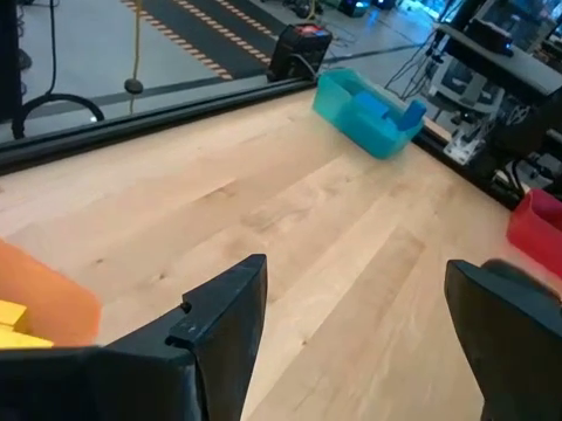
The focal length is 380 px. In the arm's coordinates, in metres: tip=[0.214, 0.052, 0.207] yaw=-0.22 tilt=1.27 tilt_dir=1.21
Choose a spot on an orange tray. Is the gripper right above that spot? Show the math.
Orange tray: at (12, 278)
Spot straight below the gripper: below the image
Offset right in the image ≈ -0.156 m
Offset up in the image ≈ 0.094 m
Image right, in the arm's axes = (cos(yaw), sin(yaw)) = (cos(-0.22), sin(-0.22)) = (0.976, -0.218)
Image up, in the arm's axes = (-sin(yaw), cos(yaw)) = (0.218, 0.976)
Move = offset right · image right + offset up · image up = -0.156 · (0.976, -0.218) + 0.094 · (0.218, 0.976) = (-0.132, 0.126) m
Target = tip + move = (0.214, 0.052) + (-0.132, 0.126) = (0.082, 0.178) m
Length of the move = √((-0.132)² + 0.126²) = 0.182 m
Lined up (within 0.02 m)? 0.182 ≥ 0.02, so no
